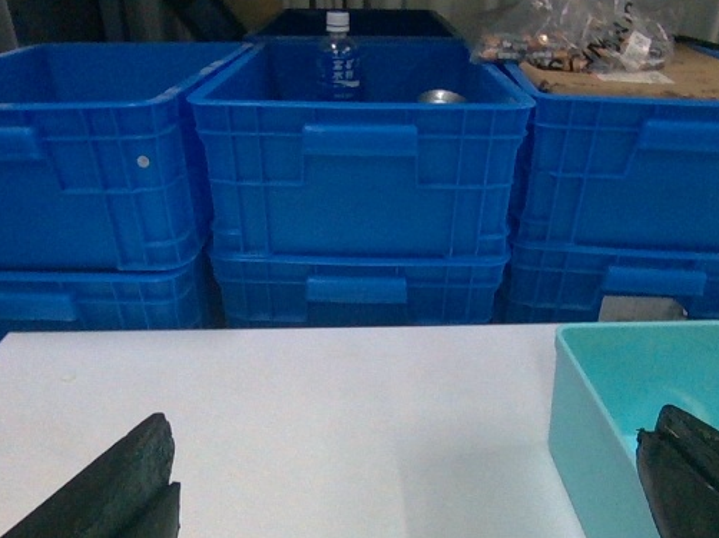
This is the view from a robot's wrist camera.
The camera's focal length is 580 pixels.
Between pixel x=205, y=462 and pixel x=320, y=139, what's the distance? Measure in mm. About 288 millimeters.
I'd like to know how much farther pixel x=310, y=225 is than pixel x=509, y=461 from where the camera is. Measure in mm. About 162 millimeters.
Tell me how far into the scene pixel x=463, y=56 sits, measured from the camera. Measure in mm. About 874 millimeters.
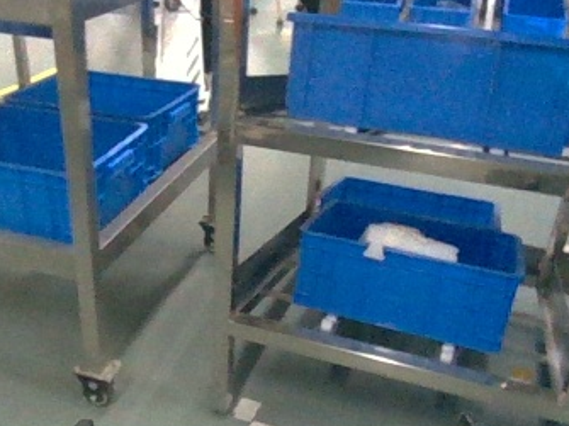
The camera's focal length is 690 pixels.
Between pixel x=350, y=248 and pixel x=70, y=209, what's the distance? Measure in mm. About 545 millimeters.
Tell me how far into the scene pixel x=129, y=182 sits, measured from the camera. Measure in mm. About 1521 millimeters.
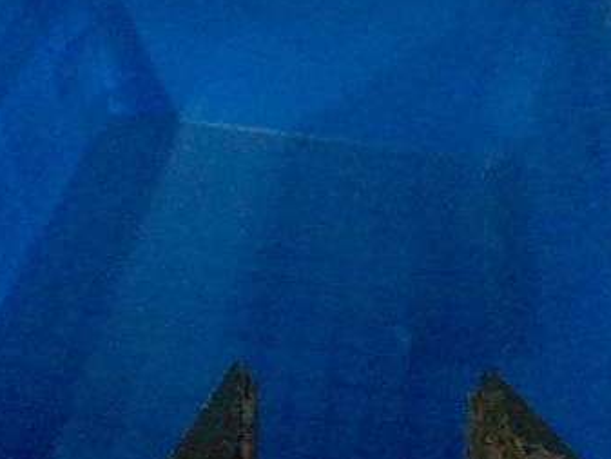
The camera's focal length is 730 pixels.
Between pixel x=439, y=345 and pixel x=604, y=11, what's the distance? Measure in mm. About 203 millimeters.
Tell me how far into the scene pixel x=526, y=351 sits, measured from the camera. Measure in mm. About 412 millimeters.
